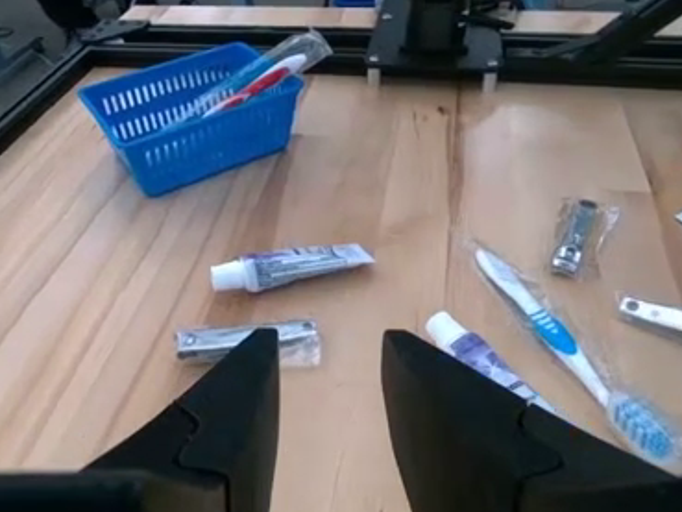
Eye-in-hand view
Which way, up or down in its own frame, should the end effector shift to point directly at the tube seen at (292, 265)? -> down
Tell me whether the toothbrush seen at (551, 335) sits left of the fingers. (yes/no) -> no
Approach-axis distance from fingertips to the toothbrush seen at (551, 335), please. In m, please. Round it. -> roughly 0.20 metres
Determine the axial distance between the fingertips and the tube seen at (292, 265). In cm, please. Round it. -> roughly 25 centimetres
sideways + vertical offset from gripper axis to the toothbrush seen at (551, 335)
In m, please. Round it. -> right: 0.14 metres, then down: 0.10 metres
